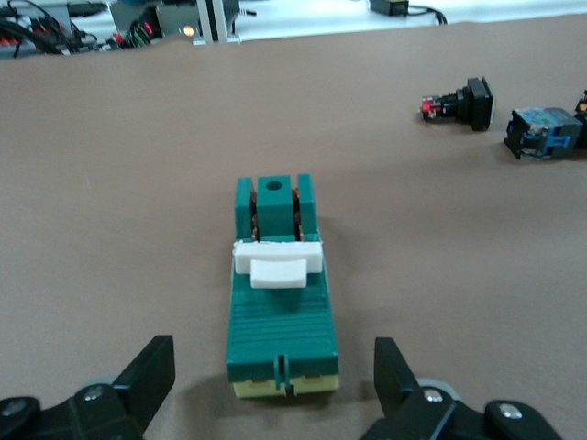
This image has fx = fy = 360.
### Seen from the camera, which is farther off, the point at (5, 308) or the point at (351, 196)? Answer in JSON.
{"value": "point at (351, 196)"}

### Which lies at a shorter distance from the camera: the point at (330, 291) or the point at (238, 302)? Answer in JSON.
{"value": "point at (238, 302)"}

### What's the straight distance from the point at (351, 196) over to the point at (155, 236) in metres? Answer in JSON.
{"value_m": 0.138}

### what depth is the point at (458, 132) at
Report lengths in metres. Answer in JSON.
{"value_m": 0.329}

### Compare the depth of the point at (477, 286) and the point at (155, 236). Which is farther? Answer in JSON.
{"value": "point at (155, 236)"}

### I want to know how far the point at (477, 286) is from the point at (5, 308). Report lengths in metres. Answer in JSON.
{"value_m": 0.256}

